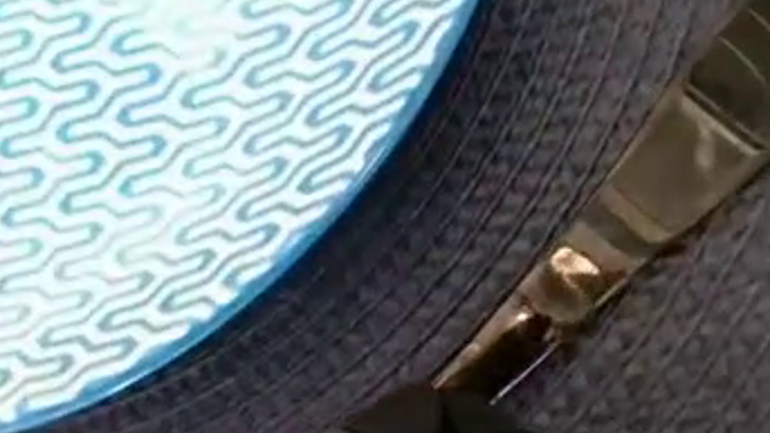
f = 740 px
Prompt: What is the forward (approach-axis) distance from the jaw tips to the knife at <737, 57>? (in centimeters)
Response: 2.1 cm.

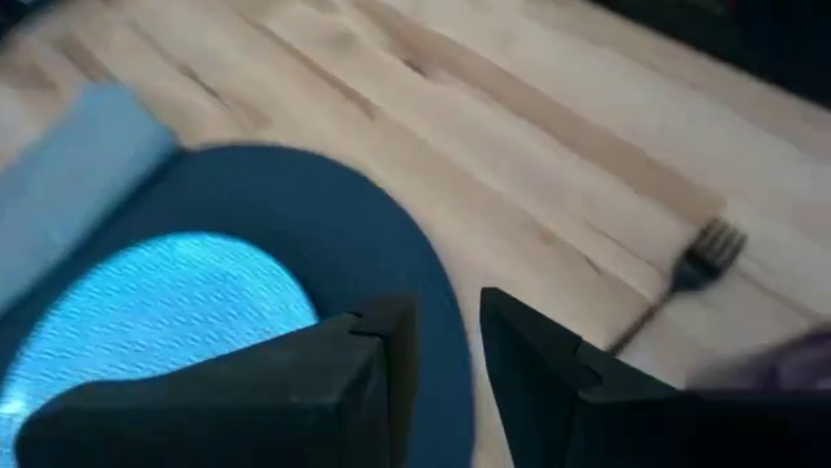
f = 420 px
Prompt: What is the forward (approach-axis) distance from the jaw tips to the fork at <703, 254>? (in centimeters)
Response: 13.5 cm.

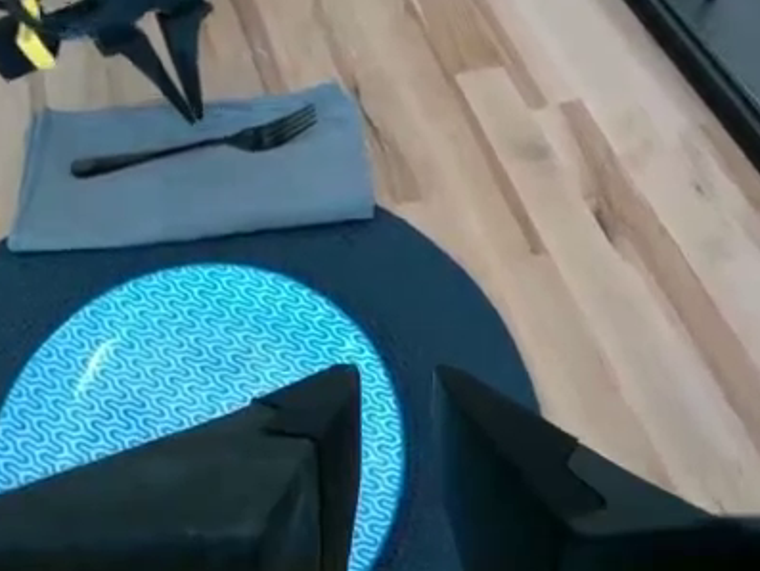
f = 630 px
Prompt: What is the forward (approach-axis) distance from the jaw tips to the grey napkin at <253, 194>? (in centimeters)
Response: 32.3 cm.

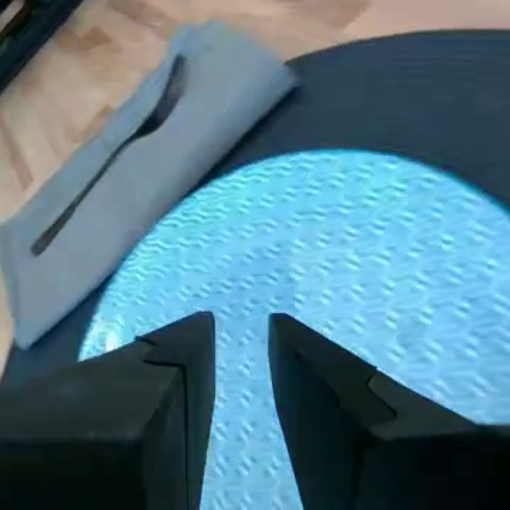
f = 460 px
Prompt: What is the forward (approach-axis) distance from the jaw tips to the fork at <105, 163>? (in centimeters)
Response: 23.7 cm.

